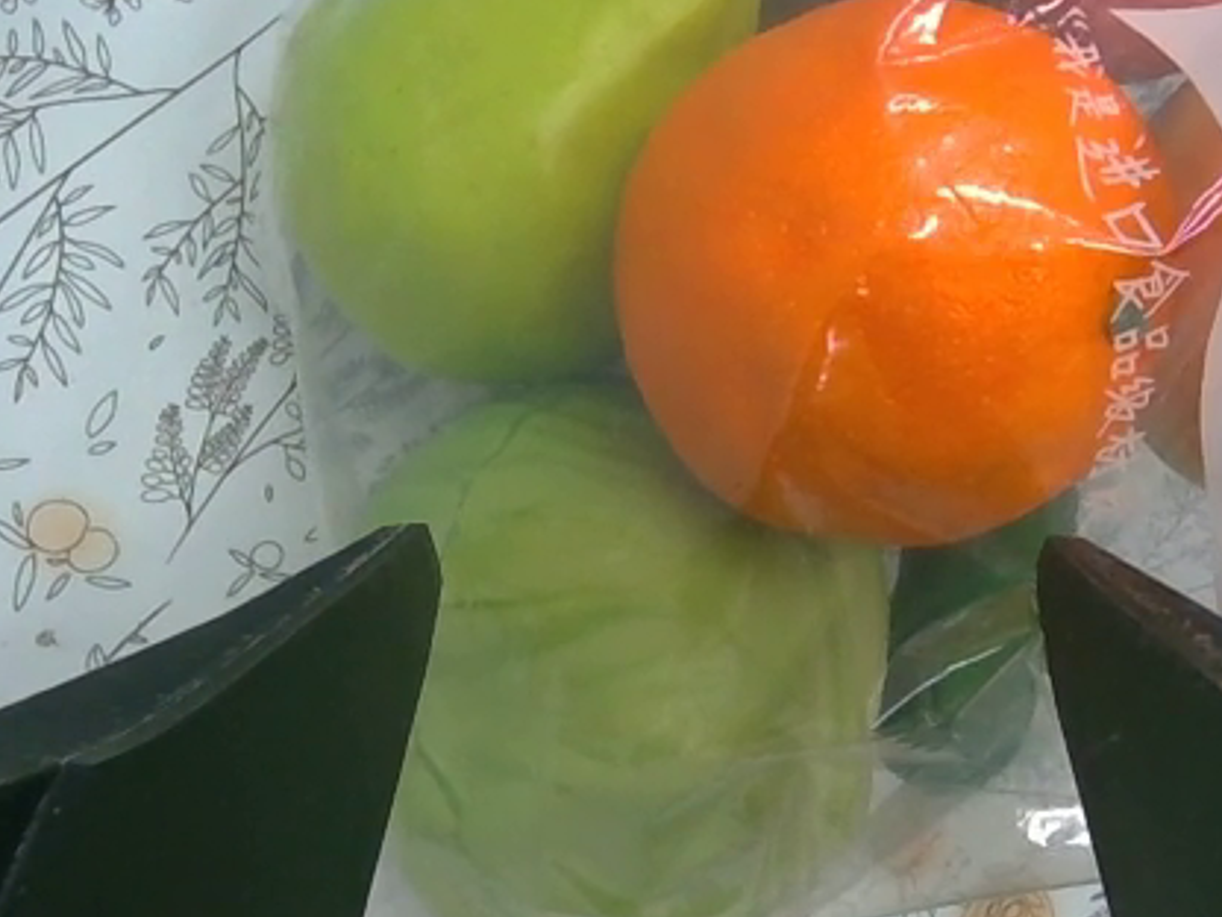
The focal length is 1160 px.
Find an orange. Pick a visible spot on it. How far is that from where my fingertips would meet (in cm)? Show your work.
Where the fingertips would meet: pixel (733, 559), depth ≈ 14.9 cm
Orange: pixel (888, 210), depth ≈ 12.7 cm
Forward = object depth - fingertip depth = 12.7 - 14.9 = -2.2 cm
Right of the fingertips ≈ 1.7 cm
Down from the fingertips ≈ -4.1 cm
Distance = √(forward² + right² + down²) = √((-2.2)² + 1.7² + (-4.1)²) = 5.0 cm
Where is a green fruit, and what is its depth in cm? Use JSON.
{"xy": [468, 101], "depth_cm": 16.2}
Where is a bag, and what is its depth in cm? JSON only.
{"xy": [959, 136], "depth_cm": 12.8}
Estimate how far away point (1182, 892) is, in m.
0.100
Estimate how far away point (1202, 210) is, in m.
0.133
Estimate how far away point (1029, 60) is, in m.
0.134
